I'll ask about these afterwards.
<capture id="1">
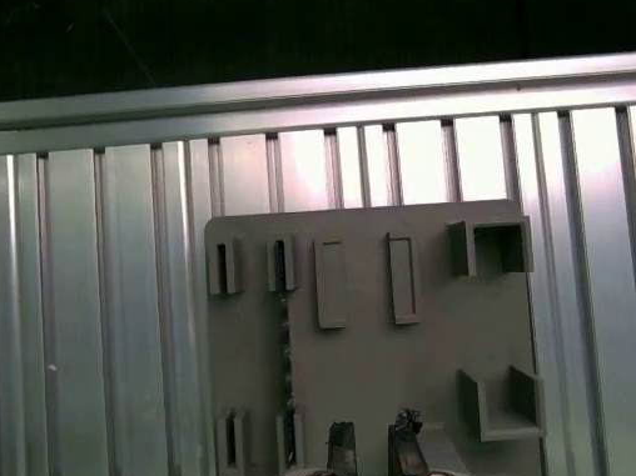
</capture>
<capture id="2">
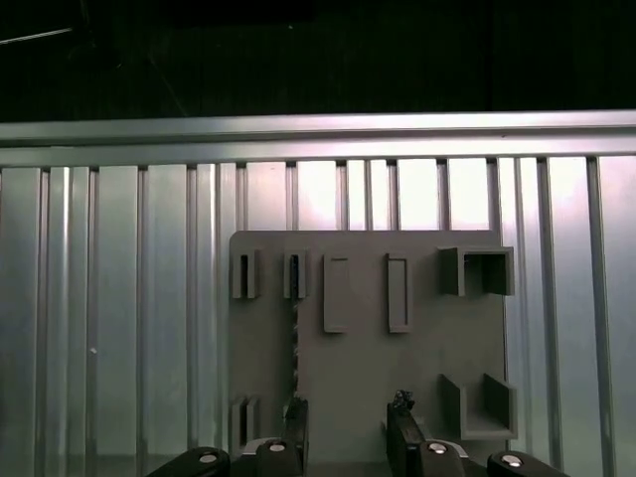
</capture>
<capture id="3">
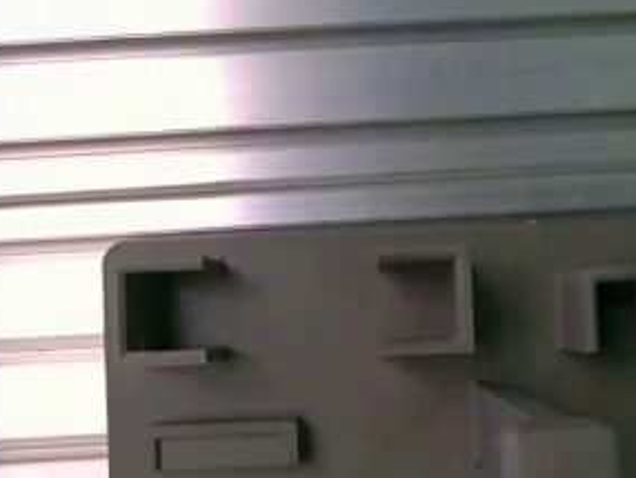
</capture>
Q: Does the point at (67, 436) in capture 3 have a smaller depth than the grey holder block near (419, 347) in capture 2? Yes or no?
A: No.
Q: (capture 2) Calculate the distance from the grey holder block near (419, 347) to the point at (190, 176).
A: 222 mm.
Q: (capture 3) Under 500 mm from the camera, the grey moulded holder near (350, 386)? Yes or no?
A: Yes.
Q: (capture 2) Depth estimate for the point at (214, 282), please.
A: 307 mm.
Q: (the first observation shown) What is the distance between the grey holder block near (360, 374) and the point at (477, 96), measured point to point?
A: 201 mm.
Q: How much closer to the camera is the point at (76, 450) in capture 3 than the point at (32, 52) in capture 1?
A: 794 mm.
